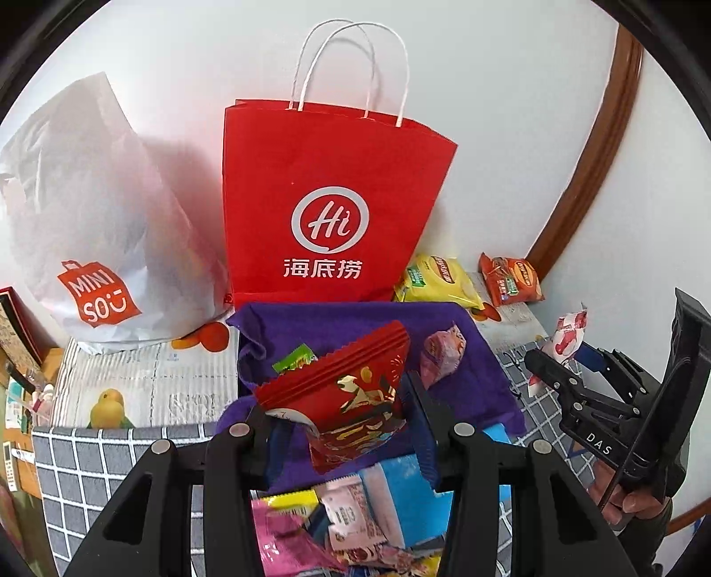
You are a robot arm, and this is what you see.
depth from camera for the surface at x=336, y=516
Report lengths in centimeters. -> 19.4
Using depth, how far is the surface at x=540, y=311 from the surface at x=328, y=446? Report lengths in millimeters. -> 742
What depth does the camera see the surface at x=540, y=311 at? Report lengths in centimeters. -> 61.4
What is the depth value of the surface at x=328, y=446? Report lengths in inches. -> 3.6
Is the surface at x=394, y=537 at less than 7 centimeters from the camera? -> nope
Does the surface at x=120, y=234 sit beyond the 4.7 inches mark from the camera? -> yep
